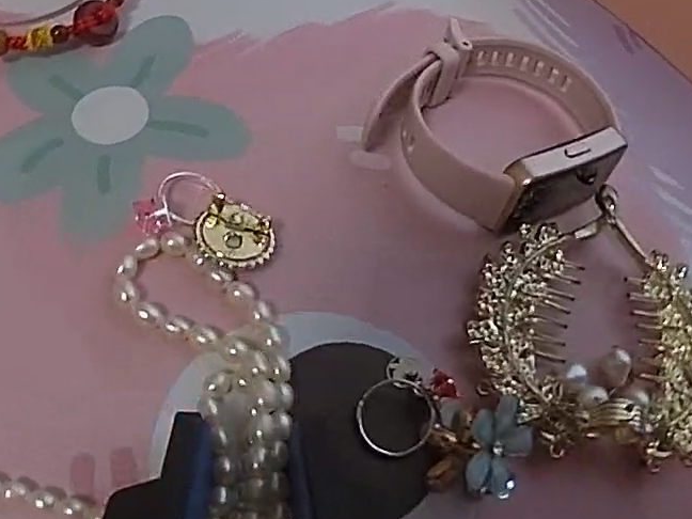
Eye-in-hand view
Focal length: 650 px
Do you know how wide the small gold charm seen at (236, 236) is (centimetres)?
2.0 centimetres
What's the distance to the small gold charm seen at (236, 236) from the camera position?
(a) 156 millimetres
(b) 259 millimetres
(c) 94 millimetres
(a)
